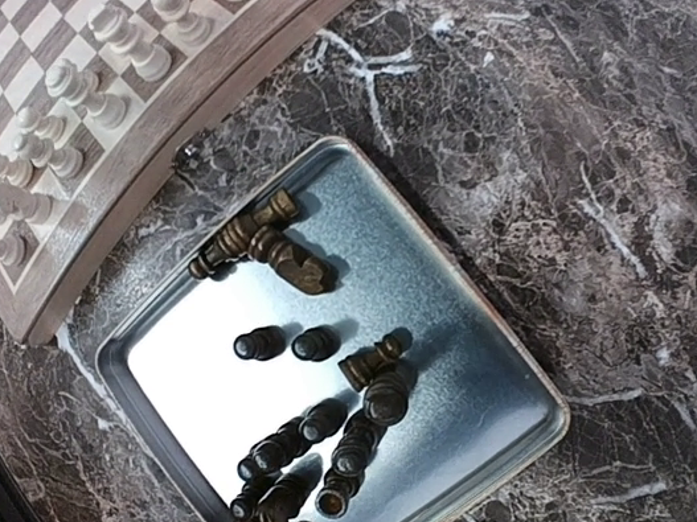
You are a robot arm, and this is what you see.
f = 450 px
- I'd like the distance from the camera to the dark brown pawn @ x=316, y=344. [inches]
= 7.5
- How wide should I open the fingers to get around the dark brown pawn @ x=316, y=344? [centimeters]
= 1.5
